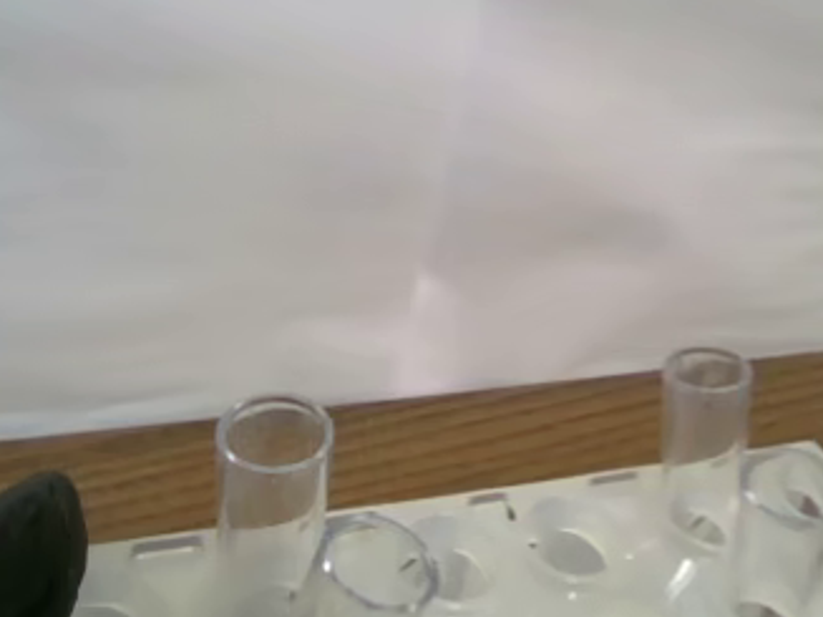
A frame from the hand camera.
**Question:** What distance along the pointing axis separates the jaws from the rack at 552,555 (cm)?
**Answer:** Approximately 4.8 cm

**Question:** For a straight-on approach to the rack at 552,555, what lateral and vertical repositioning does the gripper need first (cm)?
**Answer:** 1.3 cm to the right, 5.7 cm down

